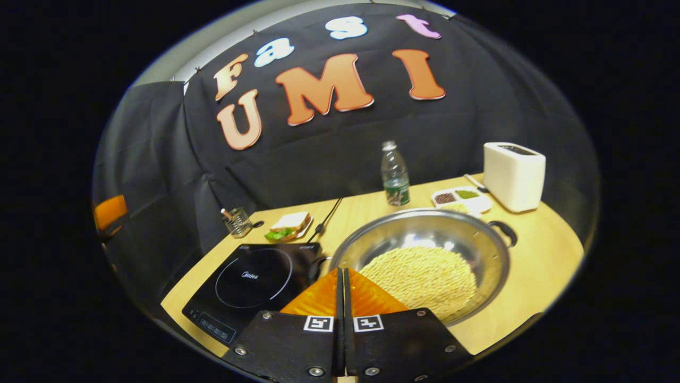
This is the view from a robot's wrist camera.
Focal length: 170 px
Who's farther from the camera here, pixel (229, 240) or pixel (306, 166)?
Pixel (306, 166)
Give the depth of pixel (442, 135) relative to the camera.
55.8 cm
Depth estimate for pixel (380, 200), please.
57.9 cm
